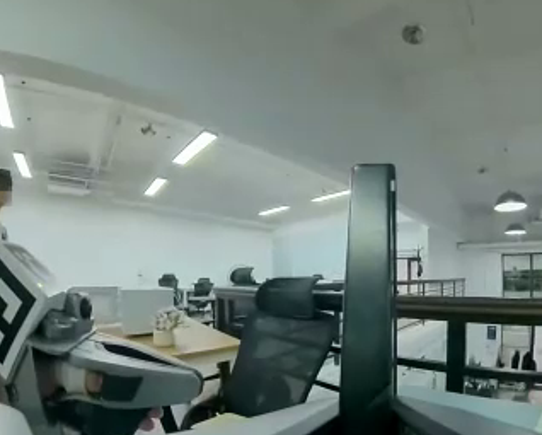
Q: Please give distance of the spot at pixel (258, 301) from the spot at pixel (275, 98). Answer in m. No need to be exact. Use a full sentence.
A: The actual distance between the spot at pixel (258, 301) and the spot at pixel (275, 98) is close to 1.70 meters.
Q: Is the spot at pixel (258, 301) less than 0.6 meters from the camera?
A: no
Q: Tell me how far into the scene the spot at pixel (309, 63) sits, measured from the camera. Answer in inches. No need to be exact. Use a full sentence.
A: The spot at pixel (309, 63) lies at roughly 91 inches from the camera.
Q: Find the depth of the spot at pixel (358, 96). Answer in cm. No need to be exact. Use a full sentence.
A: The spot at pixel (358, 96) lies at roughly 272 centimeters from the camera.
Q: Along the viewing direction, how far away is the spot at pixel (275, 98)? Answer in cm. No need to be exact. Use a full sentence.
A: Measured from the camera, the spot at pixel (275, 98) is 217 centimeters away.
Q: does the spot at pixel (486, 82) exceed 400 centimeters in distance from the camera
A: no
